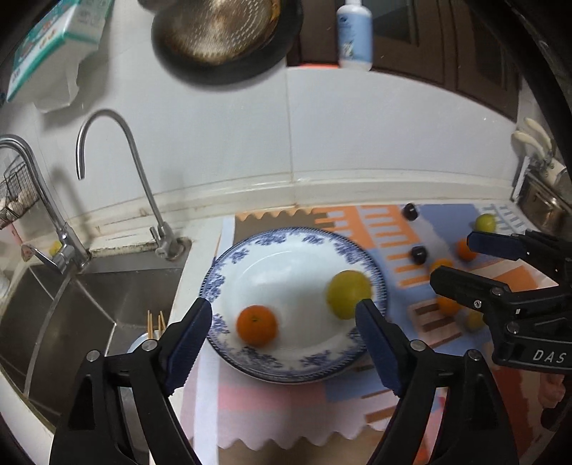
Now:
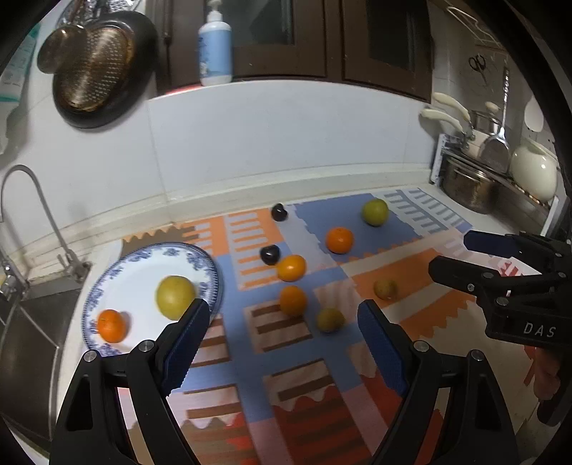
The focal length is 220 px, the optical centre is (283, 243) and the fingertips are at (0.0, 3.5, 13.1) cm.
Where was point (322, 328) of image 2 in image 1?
[469, 328]
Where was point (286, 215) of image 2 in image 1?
[417, 216]
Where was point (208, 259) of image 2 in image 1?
[362, 253]
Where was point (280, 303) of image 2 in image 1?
[438, 302]
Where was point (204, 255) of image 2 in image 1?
[355, 248]
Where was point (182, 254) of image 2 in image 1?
[327, 243]
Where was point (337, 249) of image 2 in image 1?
[466, 257]
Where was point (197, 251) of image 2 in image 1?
[346, 243]
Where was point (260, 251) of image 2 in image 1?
[410, 250]
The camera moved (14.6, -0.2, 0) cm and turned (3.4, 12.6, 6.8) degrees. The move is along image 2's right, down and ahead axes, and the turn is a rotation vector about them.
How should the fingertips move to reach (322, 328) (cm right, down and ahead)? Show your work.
In image 1: (469, 328)
Lens distortion: too large to triangulate
Depth ≈ 20.5 cm
Right of the camera ≈ 3.9 cm
Down from the camera ≈ 8.5 cm
From the fingertips = (right, down, depth) − fingertips = (3.9, 8.5, 20.5) − (0.0, 3.5, 13.1) = (3.9, 5.0, 7.4) cm
Between the fingers? no
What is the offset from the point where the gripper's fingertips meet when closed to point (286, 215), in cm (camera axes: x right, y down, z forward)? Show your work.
In image 1: (417, 216)
Lens distortion: too large to triangulate
Depth ≈ 38.0 cm
Right of the camera ≈ 0.6 cm
Down from the camera ≈ -4.7 cm
From the fingertips = (right, down, depth) − fingertips = (0.6, -4.7, 38.0) − (0.0, 3.5, 13.1) = (0.6, -8.2, 24.9) cm
Between the fingers? no
